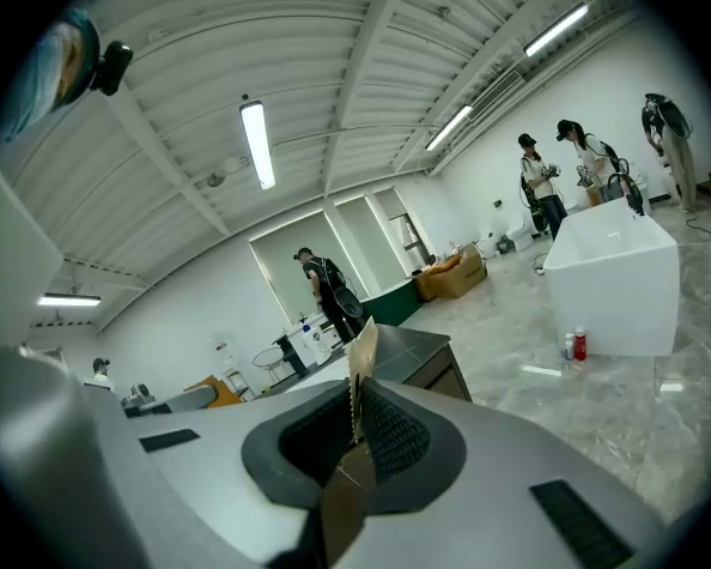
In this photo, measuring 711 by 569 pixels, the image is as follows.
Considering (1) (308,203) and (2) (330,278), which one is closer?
(2) (330,278)

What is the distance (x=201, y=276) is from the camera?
2670 mm

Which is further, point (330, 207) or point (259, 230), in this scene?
point (330, 207)

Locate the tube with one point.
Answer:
(362, 353)

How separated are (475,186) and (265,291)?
515.5 centimetres

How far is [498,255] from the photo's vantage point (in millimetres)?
3411

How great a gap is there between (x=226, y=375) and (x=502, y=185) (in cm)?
654.2

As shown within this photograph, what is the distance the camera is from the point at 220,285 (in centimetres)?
277.1

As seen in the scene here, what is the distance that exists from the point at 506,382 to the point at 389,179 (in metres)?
4.539

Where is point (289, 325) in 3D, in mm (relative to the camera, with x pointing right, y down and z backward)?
(-1178, 718, -3057)

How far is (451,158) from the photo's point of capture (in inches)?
139.73

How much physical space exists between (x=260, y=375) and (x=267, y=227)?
2.713 m

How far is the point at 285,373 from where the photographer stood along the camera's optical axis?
2878 millimetres

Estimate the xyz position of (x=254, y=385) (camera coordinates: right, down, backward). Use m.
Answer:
(-1.774, 1.743, -2.673)

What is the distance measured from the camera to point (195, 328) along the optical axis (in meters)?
2.504

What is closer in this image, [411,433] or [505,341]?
[411,433]

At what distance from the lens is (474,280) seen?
2.627 meters

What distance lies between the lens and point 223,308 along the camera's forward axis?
8.945ft
